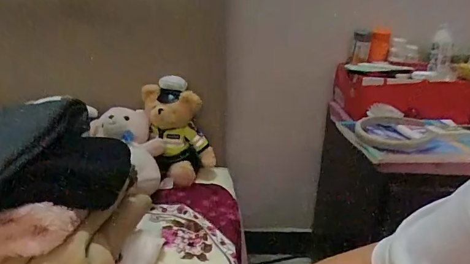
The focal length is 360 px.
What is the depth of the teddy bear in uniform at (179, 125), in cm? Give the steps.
Endpoints: (164, 76), (190, 185)
True size ≈ 28.5 cm
Size in pixels = √((190 − 164)² + (185 − 76)²) = 112 px
Depth = focal length × true size / size in pixels = 360 × 28.5 / 112 = 91.6 cm
